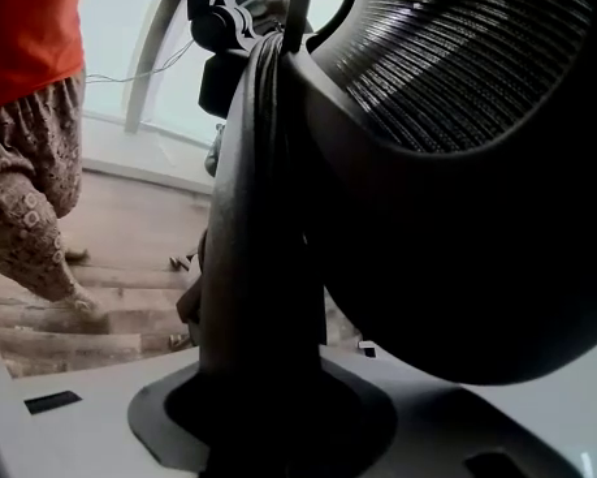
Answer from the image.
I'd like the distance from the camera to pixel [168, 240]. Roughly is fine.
90cm

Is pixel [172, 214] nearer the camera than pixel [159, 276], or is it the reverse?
pixel [159, 276]

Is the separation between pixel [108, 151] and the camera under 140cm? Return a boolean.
true

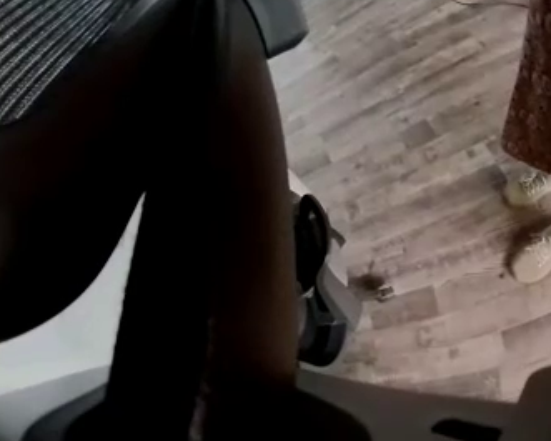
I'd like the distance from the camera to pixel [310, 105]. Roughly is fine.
137cm

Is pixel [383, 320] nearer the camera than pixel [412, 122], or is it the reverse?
pixel [383, 320]

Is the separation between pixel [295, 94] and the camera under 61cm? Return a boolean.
false

